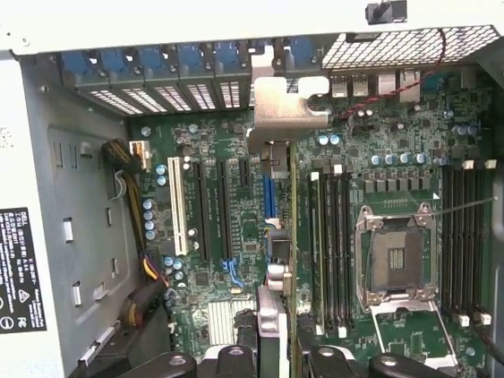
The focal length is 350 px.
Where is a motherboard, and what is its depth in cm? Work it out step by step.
Pixel: (396, 163)
Edge pixels: (145, 224), (489, 227)
Size in the image = sqrt((489 - 145)^2 + (227 - 224)^2) = 344 px
Actual size: about 31.8 cm
Distance = focal length * actual size / size in the image = 350 * 31.8 / 344 = 32.4 cm
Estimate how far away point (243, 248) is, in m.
0.324
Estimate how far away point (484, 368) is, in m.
0.346
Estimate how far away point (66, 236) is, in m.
0.198
